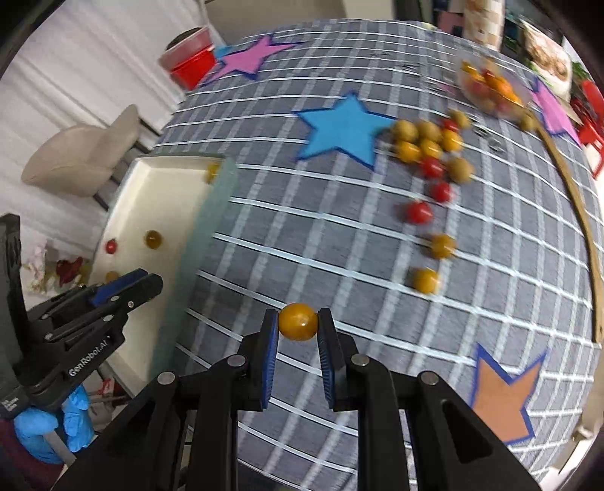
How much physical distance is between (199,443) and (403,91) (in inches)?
14.10

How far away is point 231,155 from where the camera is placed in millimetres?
265

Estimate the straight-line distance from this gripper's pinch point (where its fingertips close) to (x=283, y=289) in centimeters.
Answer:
7.6

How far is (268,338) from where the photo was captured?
0.293 ft

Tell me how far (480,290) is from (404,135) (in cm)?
16.2

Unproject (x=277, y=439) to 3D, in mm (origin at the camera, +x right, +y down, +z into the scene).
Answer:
(-17, 169, 167)

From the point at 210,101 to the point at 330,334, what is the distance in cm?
41.9

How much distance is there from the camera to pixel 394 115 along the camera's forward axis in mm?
217

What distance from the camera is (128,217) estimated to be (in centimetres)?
29.7

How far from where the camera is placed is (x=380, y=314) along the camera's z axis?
175 millimetres

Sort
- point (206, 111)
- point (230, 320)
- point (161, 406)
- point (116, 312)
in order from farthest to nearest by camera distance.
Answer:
point (206, 111) → point (230, 320) → point (116, 312) → point (161, 406)

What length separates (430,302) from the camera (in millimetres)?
165

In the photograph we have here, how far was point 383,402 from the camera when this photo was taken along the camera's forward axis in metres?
0.05

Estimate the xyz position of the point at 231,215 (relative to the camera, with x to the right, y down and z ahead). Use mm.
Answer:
(-69, -45, 239)

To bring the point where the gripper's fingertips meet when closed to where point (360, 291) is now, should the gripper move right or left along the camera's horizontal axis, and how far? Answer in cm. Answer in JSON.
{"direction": "right", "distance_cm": 5.2}

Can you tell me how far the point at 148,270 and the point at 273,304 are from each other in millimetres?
178

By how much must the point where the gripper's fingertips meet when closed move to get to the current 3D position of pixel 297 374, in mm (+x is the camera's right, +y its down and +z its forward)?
(0, 63, 52)

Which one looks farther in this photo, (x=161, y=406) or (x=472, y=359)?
(x=472, y=359)

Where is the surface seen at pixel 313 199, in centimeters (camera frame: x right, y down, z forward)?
(1.6, -5.6, 21.7)

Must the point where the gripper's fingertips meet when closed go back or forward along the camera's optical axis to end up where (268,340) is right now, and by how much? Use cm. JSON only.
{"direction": "back", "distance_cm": 4.1}

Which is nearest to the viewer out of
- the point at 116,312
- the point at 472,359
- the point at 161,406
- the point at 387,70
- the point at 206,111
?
the point at 161,406

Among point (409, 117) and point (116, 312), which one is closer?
point (116, 312)

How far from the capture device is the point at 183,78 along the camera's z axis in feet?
3.66

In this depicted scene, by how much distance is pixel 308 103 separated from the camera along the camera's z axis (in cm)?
25.5

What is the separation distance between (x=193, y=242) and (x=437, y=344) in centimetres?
23.8

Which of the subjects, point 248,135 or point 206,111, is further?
point 206,111

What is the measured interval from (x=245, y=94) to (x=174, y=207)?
212 mm
